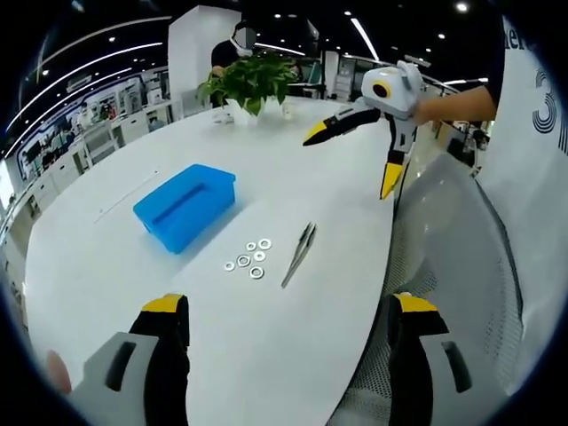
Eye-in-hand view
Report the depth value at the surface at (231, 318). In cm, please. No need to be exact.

Roughly 19 cm from the viewpoint.

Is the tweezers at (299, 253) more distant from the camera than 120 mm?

Yes.

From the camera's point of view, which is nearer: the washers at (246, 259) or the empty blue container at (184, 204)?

The closer one is the washers.

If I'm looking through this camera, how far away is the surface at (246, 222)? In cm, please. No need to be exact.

It's roughly 31 cm from the lens.

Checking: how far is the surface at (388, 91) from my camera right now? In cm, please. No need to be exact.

18 cm or so.

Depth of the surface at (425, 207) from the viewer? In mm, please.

I'd estimate 285 mm.

